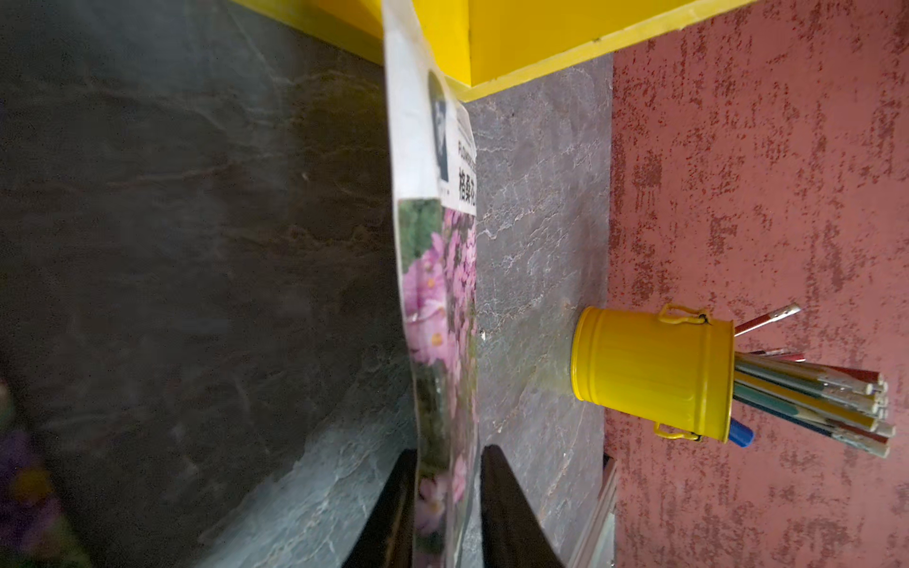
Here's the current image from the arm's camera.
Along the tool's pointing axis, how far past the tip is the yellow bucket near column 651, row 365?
Estimated 143 mm.
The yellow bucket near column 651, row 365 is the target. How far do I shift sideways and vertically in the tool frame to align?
It's 165 mm right and 88 mm down.
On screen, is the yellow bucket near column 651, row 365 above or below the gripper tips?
In the camera image, the yellow bucket near column 651, row 365 is above the gripper tips.
